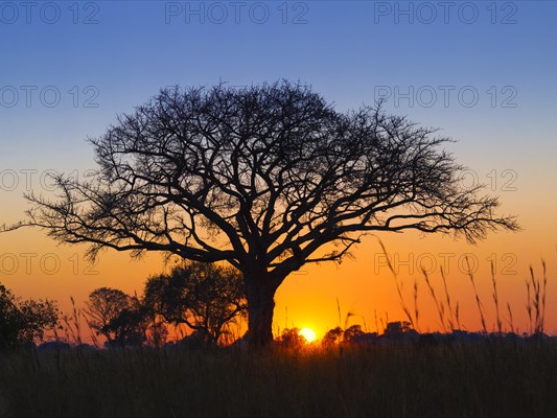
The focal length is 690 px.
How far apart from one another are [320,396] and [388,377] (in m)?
0.80

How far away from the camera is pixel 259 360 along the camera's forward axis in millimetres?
8591

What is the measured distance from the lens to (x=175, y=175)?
23.5 metres

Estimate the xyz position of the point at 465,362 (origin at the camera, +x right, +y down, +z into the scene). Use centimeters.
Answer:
(200, 164, 735)

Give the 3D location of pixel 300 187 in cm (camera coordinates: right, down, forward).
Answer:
(78, -76, 2441)

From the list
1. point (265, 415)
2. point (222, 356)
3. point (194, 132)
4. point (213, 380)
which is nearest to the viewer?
point (265, 415)

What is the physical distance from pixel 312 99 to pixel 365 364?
16.0 m

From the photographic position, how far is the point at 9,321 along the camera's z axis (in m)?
25.0

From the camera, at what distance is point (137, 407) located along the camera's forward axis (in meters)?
6.71

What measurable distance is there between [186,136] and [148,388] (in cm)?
1648

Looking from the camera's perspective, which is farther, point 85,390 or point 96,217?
point 96,217

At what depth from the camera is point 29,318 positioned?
26489 millimetres

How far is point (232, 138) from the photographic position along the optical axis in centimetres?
2302

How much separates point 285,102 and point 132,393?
16564 mm

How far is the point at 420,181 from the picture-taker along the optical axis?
79.1 feet

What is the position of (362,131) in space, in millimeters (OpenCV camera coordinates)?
(2874, -2679, 23612)

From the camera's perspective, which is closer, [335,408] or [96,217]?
[335,408]

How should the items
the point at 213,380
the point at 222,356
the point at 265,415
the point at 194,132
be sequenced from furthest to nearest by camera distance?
the point at 194,132 → the point at 222,356 → the point at 213,380 → the point at 265,415

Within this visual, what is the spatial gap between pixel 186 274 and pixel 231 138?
21.9 m

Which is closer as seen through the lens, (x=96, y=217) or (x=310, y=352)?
(x=310, y=352)

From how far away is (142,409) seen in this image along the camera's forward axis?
261 inches

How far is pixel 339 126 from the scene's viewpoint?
23474mm

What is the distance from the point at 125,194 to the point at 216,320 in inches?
630
